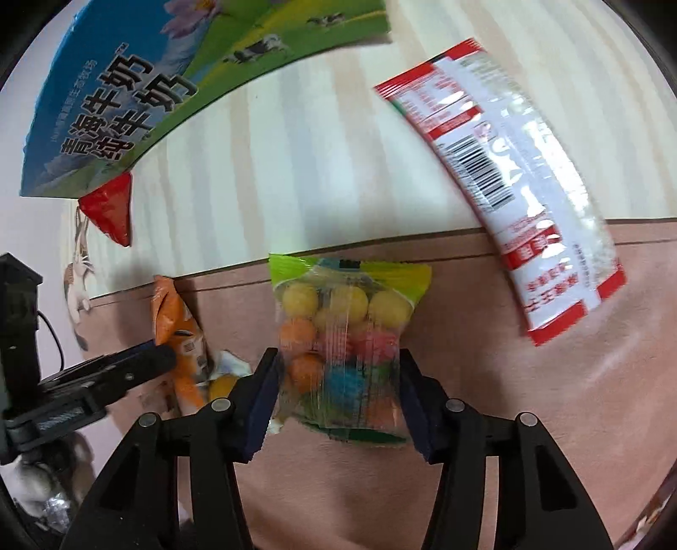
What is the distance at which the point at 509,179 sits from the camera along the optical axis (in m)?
0.084

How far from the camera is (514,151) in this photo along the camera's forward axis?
0.080m

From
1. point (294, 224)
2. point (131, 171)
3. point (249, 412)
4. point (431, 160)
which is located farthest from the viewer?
point (131, 171)

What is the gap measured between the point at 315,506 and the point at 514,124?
297mm

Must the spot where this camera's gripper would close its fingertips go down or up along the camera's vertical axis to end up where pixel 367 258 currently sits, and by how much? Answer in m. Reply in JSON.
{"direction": "up", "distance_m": 0.049}

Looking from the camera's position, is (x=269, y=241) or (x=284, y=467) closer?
(x=269, y=241)

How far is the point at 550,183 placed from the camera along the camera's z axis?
0.076m

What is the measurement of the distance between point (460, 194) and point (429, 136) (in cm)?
2.8

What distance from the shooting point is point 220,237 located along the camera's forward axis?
0.463ft

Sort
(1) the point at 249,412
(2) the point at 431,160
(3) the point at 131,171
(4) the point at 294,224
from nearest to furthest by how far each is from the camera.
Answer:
(1) the point at 249,412 < (2) the point at 431,160 < (4) the point at 294,224 < (3) the point at 131,171

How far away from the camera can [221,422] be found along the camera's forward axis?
0.218 ft

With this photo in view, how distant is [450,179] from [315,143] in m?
0.065

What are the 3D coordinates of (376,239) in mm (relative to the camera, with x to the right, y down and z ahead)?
(18, -21, 114)

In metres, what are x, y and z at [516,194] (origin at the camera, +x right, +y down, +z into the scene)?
(0.073, -0.038, 0.084)

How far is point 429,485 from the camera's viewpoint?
0.130 metres

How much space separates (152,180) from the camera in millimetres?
160

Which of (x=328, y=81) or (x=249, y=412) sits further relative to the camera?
(x=328, y=81)

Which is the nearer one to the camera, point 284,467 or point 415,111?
point 415,111

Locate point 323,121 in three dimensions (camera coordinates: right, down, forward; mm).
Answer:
(-6, -79, 108)

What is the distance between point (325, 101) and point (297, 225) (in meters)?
0.065

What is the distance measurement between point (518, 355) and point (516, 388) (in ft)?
0.060

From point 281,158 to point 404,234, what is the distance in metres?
0.072

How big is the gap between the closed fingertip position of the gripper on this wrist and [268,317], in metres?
0.046

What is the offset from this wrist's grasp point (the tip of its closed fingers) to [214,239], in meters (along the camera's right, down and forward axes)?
(-0.075, -0.065, 0.014)

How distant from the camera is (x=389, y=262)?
0.375 ft

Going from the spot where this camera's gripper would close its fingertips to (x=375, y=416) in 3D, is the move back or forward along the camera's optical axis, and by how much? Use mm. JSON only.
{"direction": "back", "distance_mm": 27}

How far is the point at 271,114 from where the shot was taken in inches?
4.60
